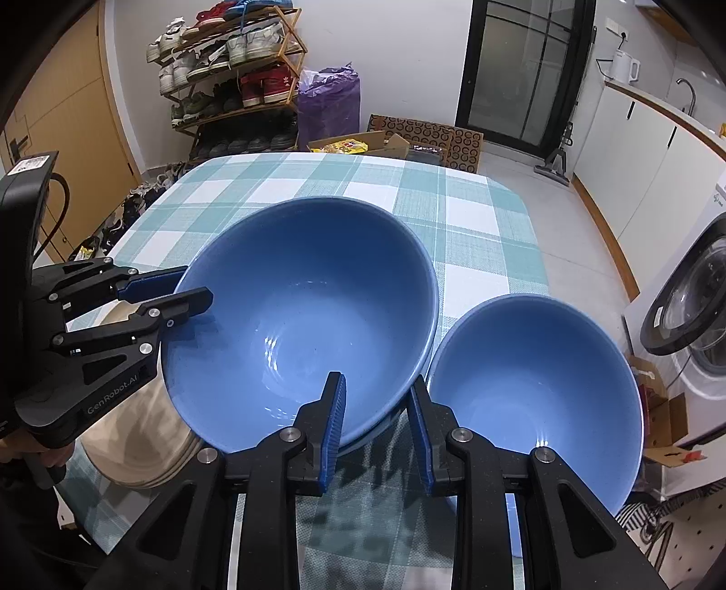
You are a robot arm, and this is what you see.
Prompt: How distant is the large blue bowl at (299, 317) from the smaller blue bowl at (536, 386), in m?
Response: The estimated distance from the large blue bowl at (299, 317) to the smaller blue bowl at (536, 386) is 0.201 meters.

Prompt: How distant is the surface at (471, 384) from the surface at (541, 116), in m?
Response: The estimated distance from the surface at (471, 384) to the surface at (541, 116) is 1.953 meters.

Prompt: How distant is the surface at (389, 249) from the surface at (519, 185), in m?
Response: The estimated distance from the surface at (389, 249) to the surface at (519, 185) is 1.574 meters.

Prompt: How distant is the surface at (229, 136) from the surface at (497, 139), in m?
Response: The estimated distance from the surface at (229, 136) to the surface at (497, 139) is 1.610 meters.

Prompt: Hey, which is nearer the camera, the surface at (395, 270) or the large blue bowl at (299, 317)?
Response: Of the surface at (395, 270) and the large blue bowl at (299, 317), the shallower in depth is the surface at (395, 270).

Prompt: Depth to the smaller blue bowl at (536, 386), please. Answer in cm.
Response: From the lens, the smaller blue bowl at (536, 386) is about 19.6 centimeters away.

